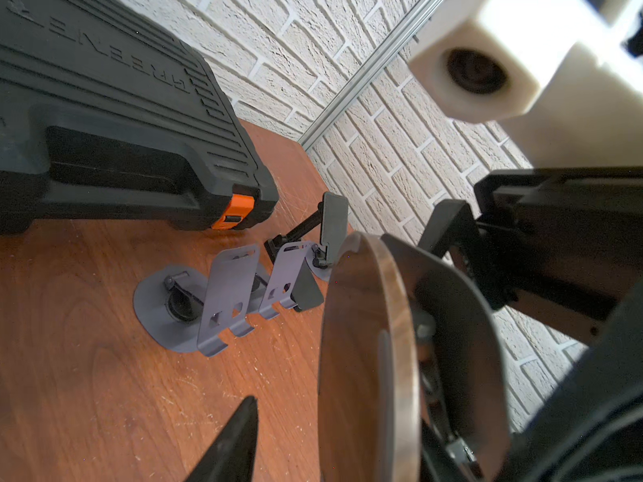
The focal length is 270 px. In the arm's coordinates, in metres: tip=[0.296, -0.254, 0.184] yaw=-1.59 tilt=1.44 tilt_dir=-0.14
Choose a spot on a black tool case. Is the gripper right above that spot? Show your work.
Black tool case: pixel (92, 123)
Spot straight below the gripper: below the picture
Offset right in the picture ≈ -0.163 m
Offset up in the picture ≈ 0.177 m
Picture right, in the arm's axes = (cos(yaw), sin(yaw)) = (cos(-1.59), sin(-1.59)) = (-0.019, -1.000)
Picture up, in the arm's axes = (-sin(yaw), cos(yaw)) = (1.000, -0.019)
Move = offset right × picture right + offset up × picture up = -0.163 × (-0.019, -1.000) + 0.177 × (1.000, -0.019) = (0.180, 0.160) m
Target = tip + move = (0.296, -0.254) + (0.180, 0.160) = (0.476, -0.094) m
Distance to move = √(0.180² + 0.160²) = 0.241 m
Lined up (within 0.02 m)? 0.241 ≥ 0.02, so no
